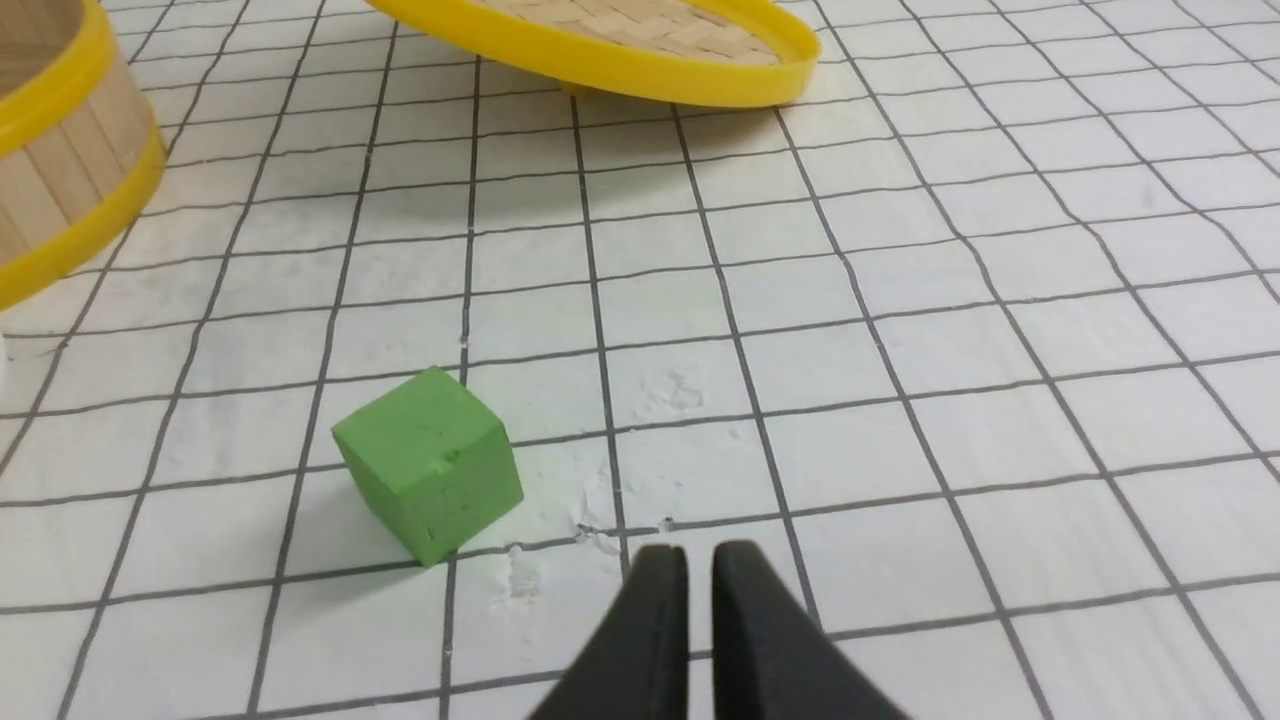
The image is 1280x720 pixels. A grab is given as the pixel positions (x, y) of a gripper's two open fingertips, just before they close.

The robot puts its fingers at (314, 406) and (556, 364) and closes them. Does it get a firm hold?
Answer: No

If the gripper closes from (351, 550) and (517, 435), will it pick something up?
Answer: Yes

